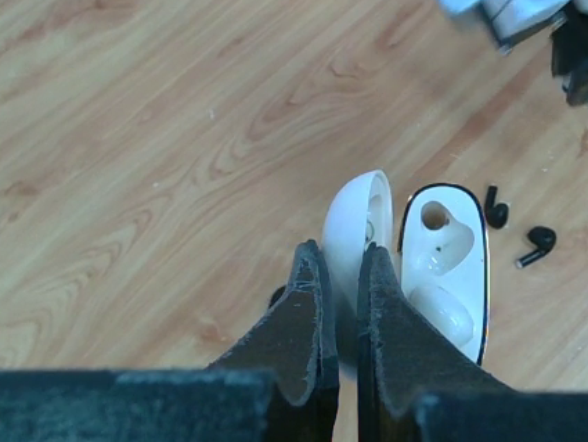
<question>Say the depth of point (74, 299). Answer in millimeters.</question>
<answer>420 mm</answer>
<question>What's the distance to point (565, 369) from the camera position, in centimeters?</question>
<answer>35.9 cm</answer>
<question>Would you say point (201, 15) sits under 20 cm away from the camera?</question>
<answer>no</answer>
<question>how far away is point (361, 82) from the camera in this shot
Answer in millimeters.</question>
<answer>434 mm</answer>
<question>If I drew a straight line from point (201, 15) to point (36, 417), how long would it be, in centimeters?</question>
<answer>47.1 cm</answer>
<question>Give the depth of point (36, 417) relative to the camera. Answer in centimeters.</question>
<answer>3.5 cm</answer>
